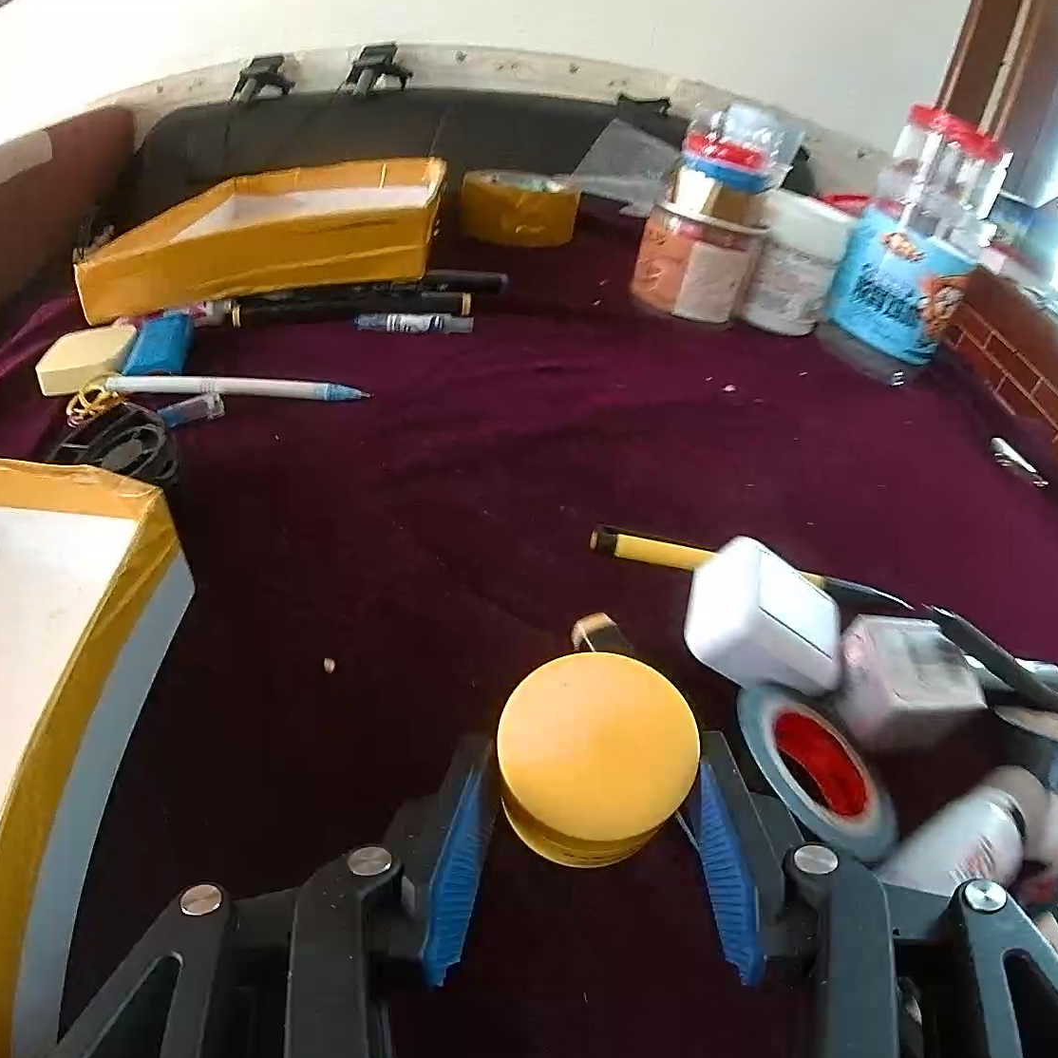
<question>Ignoring the half of the frame that the white adapter is in, which half remains to look at, left or right?
Options: left | right</question>
<answer>left</answer>
<question>Which side of the image centre has room free of the white adapter, right or left?
Options: left | right</question>
<answer>left</answer>
